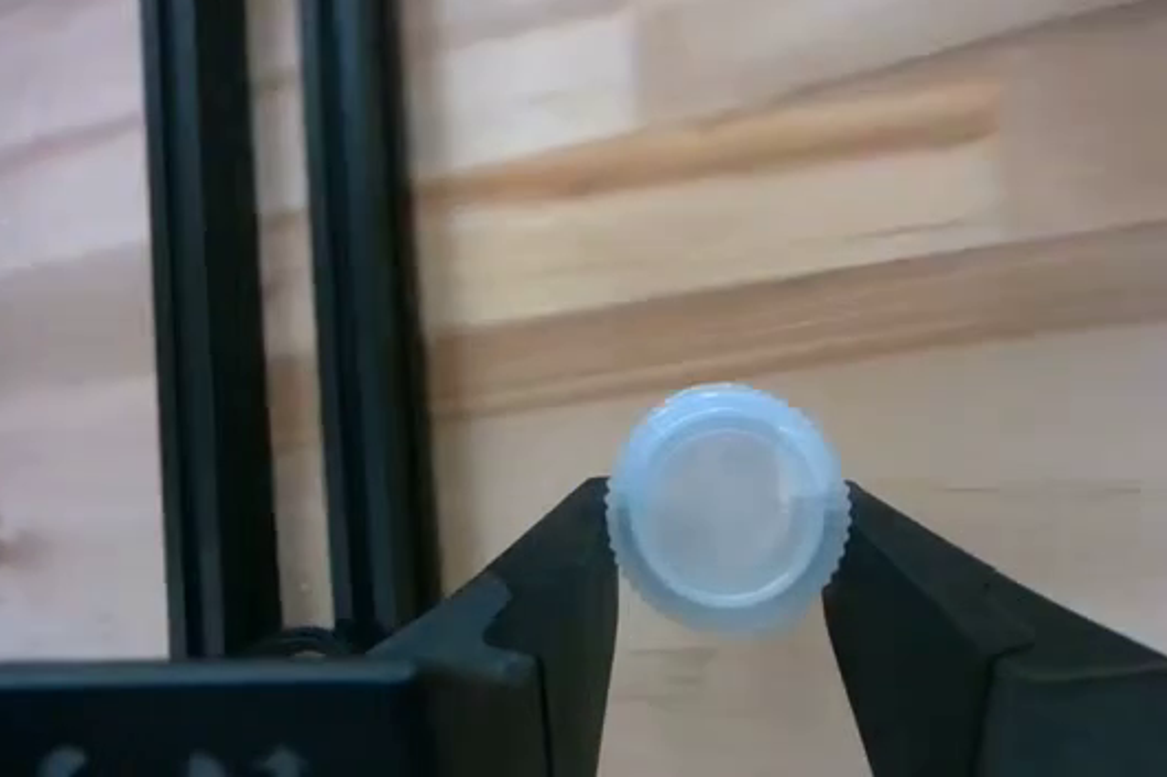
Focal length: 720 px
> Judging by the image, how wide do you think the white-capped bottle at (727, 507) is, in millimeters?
29mm
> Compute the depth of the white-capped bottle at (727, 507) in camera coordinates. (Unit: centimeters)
8.3cm
